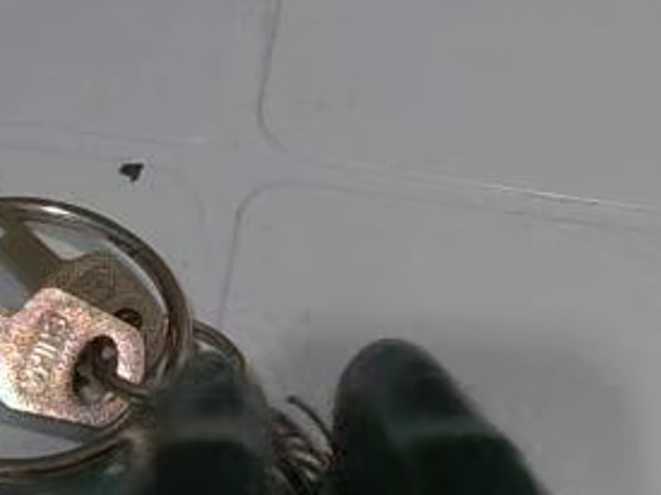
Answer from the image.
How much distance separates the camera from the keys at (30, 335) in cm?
11.1 centimeters.

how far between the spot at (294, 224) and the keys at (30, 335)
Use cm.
4.7 centimeters.

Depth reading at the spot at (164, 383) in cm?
11.4 centimeters.

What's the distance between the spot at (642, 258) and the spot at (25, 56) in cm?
10.4 centimeters.

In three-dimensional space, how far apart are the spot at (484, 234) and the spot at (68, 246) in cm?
6.5 centimeters.

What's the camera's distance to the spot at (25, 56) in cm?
15.3 centimeters.

